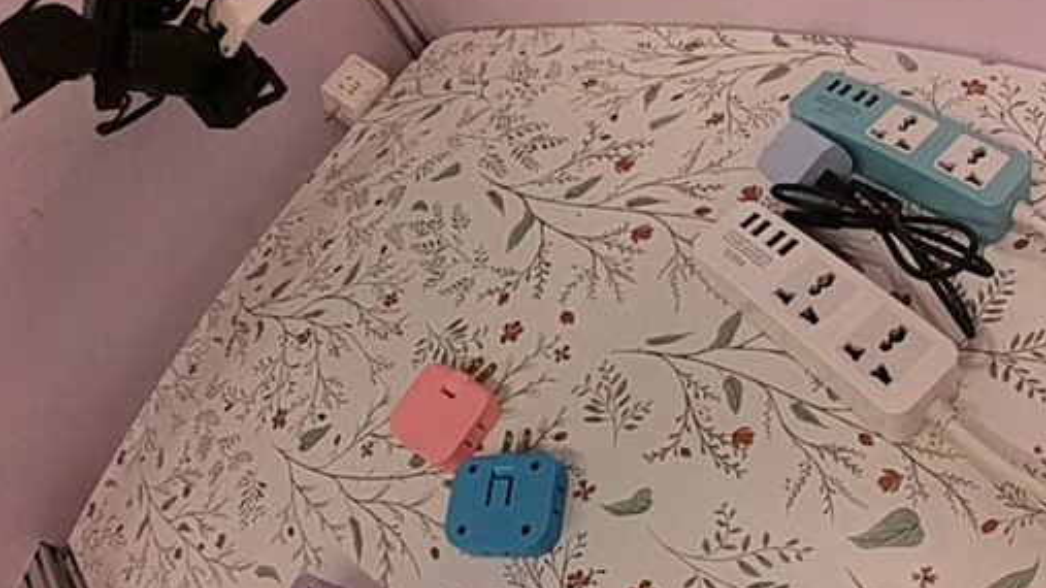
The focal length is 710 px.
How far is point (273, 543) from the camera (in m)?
0.44
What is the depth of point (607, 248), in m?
0.45
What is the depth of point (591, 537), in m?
0.36
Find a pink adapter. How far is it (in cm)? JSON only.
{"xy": [444, 417], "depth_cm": 41.2}
